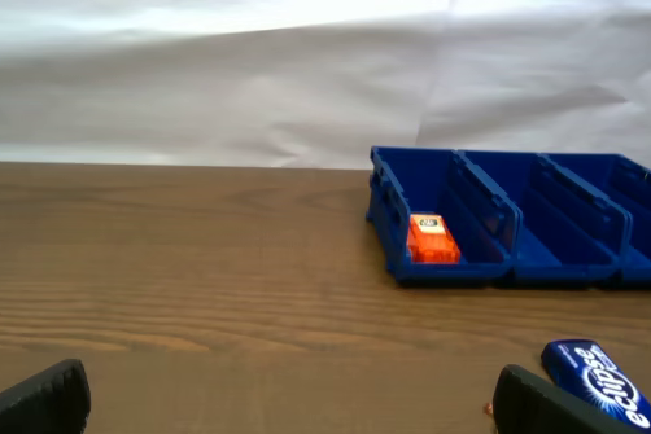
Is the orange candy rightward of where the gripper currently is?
yes
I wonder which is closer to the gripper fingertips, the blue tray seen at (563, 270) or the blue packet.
the blue packet
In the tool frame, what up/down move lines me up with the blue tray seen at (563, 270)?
down by 124 millimeters
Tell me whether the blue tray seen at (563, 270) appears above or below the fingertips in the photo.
above
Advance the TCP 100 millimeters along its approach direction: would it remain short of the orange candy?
yes
